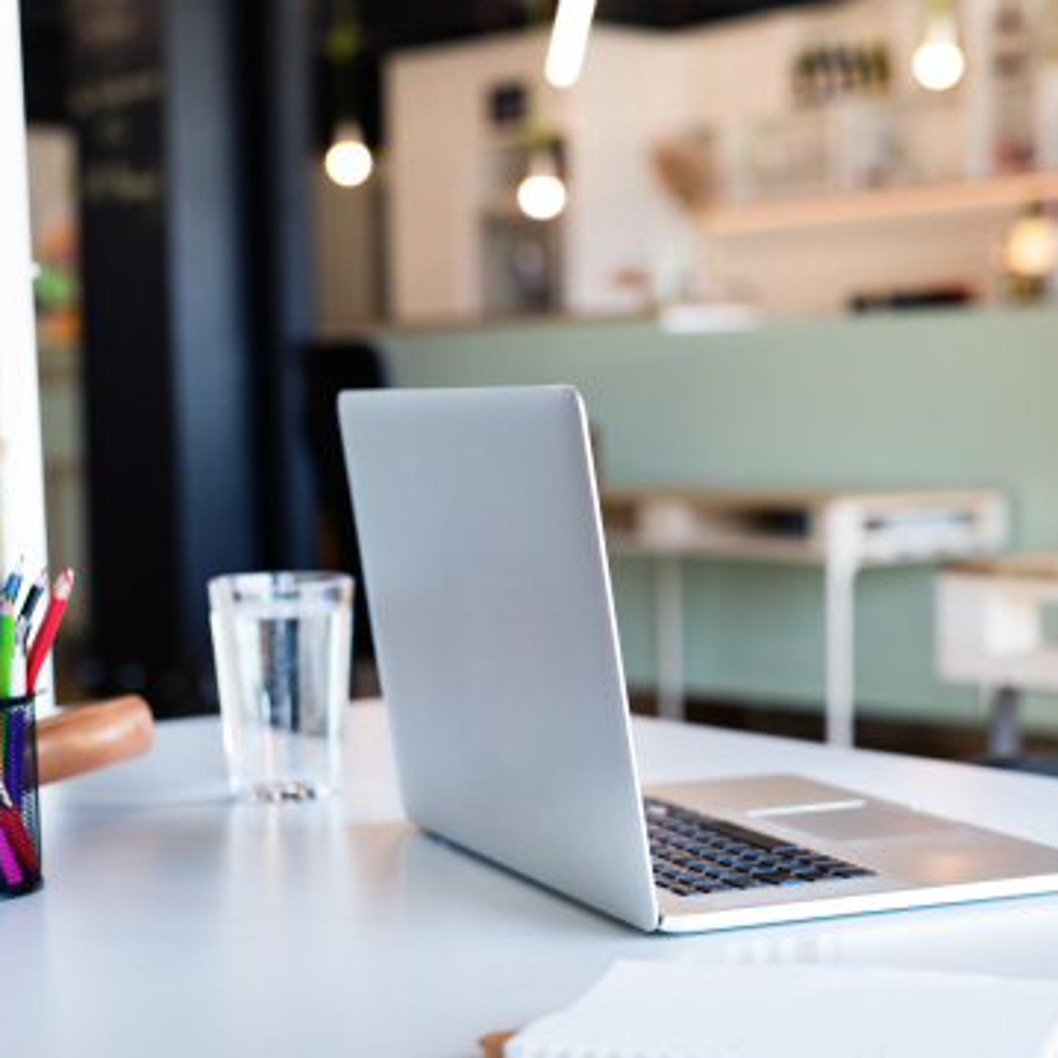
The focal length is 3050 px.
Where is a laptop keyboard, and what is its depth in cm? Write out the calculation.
Location: (730, 856)
Opposite edges: (648, 841), (868, 877)
Size in the image = sqrt((868 - 648)^2 + (877 - 841)^2) = 223 px
Physical size: about 10.8 cm
Distance = focal length * physical size / size in the image = 3050 * 10.8 / 223 = 147.7 cm
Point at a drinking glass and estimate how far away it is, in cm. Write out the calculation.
Location: (283, 680)
Opposite edges: (280, 571), (286, 800)
Size in the image = sqrt((286 - 280)^2 + (800 - 571)^2) = 229 px
Physical size: about 12.8 cm
Distance = focal length * physical size / size in the image = 3050 * 12.8 / 229 = 170.5 cm
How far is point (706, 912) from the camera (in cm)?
137.3
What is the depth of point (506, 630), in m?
1.440
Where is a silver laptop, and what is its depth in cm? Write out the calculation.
Location: (565, 706)
Opposite edges: (342, 430), (865, 912)
Size in the image = sqrt((865 - 342)^2 + (912 - 430)^2) = 711 px
Physical size: about 34.0 cm
Distance = focal length * physical size / size in the image = 3050 * 34.0 / 711 = 145.9 cm
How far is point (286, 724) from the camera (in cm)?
170.8
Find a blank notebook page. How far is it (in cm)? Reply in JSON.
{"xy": [806, 1038], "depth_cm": 113.9}
